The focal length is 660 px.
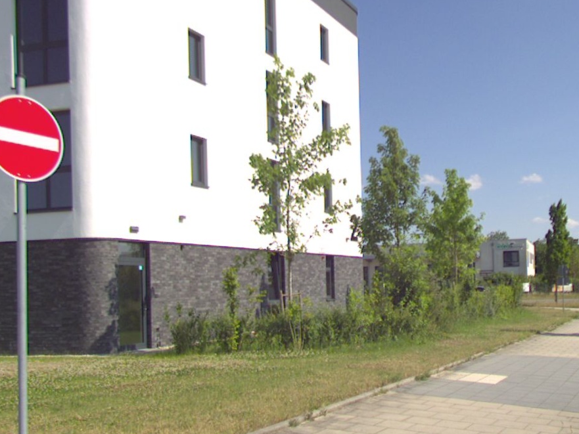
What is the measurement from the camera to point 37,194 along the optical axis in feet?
59.8

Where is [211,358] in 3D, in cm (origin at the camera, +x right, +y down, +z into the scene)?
(-156, 282, 1341)

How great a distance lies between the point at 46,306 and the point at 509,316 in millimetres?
19398

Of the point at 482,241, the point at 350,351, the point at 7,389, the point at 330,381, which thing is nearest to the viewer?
the point at 330,381

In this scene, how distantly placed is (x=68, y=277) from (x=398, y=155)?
36.0 ft

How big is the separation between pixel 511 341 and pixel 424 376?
7439 mm

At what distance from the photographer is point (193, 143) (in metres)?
20.8

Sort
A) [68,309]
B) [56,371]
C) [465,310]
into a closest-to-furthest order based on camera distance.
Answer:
[56,371] < [68,309] < [465,310]

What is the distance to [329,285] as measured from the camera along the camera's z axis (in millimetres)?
28116

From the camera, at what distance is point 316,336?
14.3m

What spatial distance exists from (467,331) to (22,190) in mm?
13187

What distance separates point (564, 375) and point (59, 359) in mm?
11617

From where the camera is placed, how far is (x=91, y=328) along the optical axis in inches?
659

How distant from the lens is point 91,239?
17.0m

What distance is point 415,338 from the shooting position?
1590 centimetres

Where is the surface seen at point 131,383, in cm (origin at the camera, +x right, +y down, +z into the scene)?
(-237, 244, 997)

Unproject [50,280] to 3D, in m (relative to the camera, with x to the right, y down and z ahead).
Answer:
(-6.00, 1.58, 17.16)

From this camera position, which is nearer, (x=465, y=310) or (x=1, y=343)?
(x=1, y=343)

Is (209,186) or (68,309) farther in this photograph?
(209,186)

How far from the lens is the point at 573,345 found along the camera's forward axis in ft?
51.1

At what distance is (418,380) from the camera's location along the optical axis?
31.1 ft

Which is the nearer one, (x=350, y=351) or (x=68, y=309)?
(x=350, y=351)

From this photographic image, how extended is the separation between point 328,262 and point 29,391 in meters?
19.2
